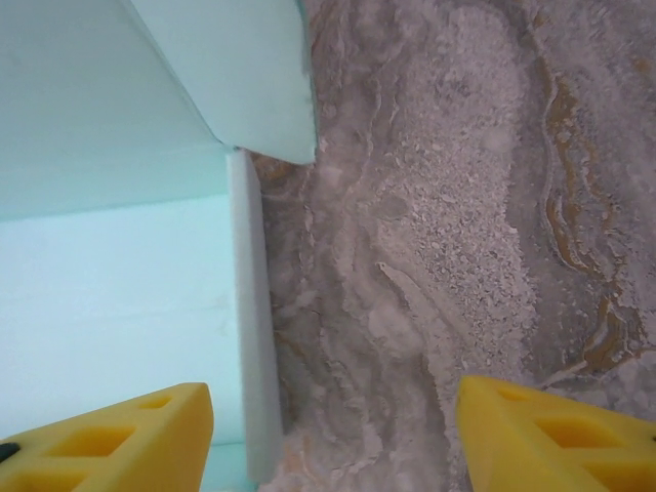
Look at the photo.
Q: camera to the surface at (118, 308) distance pls
Measure in mm.
A: Roughly 160 mm.
Q: Checking: how far is the surface at (432, 46) from my camera right now (mm)?
A: Roughly 178 mm.
Q: Find the depth of the surface at (108, 401). Measure in mm.
A: Roughly 155 mm.
Q: Where along the depth axis is the surface at (302, 244), counting from the camera (mm)?
A: Roughly 164 mm.
Q: Find the distance between the surface at (335, 474) and the camera. Measure in mm.
A: Roughly 151 mm.
Q: The surface at (434, 93) — depth (mm)?
A: Roughly 174 mm.
